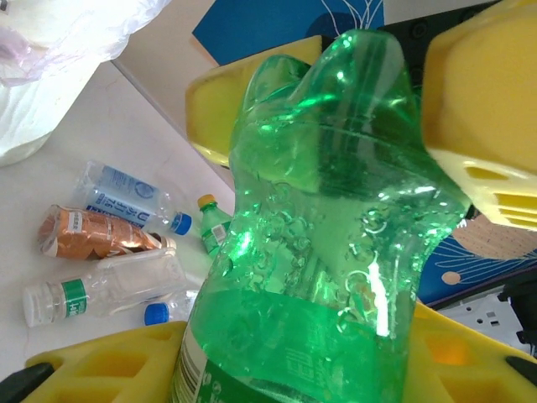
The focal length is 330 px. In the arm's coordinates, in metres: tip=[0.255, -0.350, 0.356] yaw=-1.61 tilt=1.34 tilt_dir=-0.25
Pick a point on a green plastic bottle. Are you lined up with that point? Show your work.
Green plastic bottle: pixel (327, 253)
Spot straight below the gripper: (274, 323)
Gap right in the picture: about -0.022 m, ignoring height (the point only appears right of the landing spot because of the viewpoint)
Gap up in the picture: about -0.008 m, ignoring height (the point only appears above the landing spot because of the viewpoint)
Picture right, in the arm's axes = (cos(yaw), sin(yaw)) = (cos(-1.61), sin(-1.61)) = (-0.039, -0.999)
Picture up, in the arm's axes = (-sin(yaw), cos(yaw)) = (0.999, -0.039)
Move = gap right * picture right + gap up * picture up = -0.022 * (-0.039, -0.999) + (-0.008) * (0.999, -0.039) = (-0.007, 0.022) m
Goal = tip + move = (0.255, -0.350) + (-0.007, 0.022) = (0.248, -0.328) m
Distance to move = sqrt((-0.007)^2 + 0.022^2) = 0.023 m
Lined up (within 0.02 m)? 0.023 >= 0.02, so no
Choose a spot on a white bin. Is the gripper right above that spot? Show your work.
White bin: pixel (33, 93)
Spot straight below the gripper: (274, 323)
Gap right in the picture: about -0.134 m
Gap up in the picture: about 0.244 m
Picture right, in the arm's axes = (cos(yaw), sin(yaw)) = (cos(-1.61), sin(-1.61)) = (-0.039, -0.999)
Picture up, in the arm's axes = (-sin(yaw), cos(yaw)) = (0.999, -0.039)
Move = gap right * picture right + gap up * picture up = -0.134 * (-0.039, -0.999) + 0.244 * (0.999, -0.039) = (0.249, 0.124) m
Goal = tip + move = (0.255, -0.350) + (0.249, 0.124) = (0.504, -0.226) m
Distance to move = sqrt(0.249^2 + 0.124^2) = 0.278 m
Lined up (within 0.02 m)? 0.278 >= 0.02, so no
